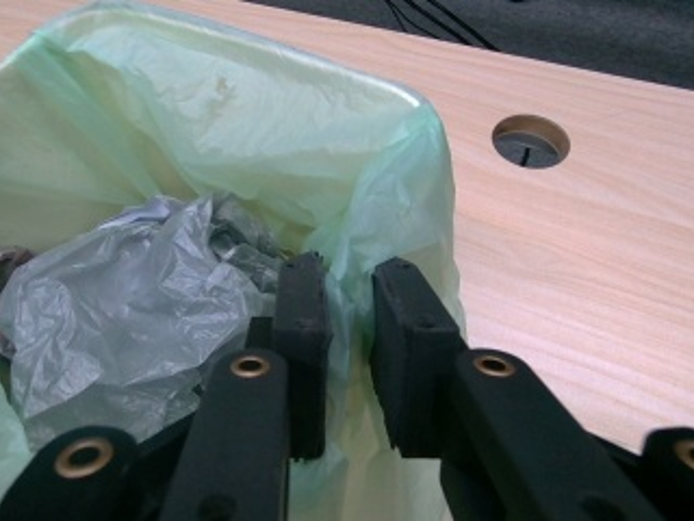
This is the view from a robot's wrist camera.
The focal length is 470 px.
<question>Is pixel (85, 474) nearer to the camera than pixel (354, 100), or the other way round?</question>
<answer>Out of pixel (354, 100) and pixel (85, 474), closest to the camera is pixel (85, 474).</answer>
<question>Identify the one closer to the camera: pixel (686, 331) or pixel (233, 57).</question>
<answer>Of pixel (233, 57) and pixel (686, 331), the one nearer the lens is pixel (233, 57).</answer>
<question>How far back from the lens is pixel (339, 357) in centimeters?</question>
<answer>In this image, the depth of pixel (339, 357) is roughly 8.9cm.</answer>
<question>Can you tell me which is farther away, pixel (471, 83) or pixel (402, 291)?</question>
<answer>Looking at pixel (471, 83) and pixel (402, 291), the one further back is pixel (471, 83).</answer>
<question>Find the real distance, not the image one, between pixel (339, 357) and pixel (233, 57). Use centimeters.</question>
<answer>The Euclidean distance from pixel (339, 357) to pixel (233, 57) measures 11.6cm.</answer>
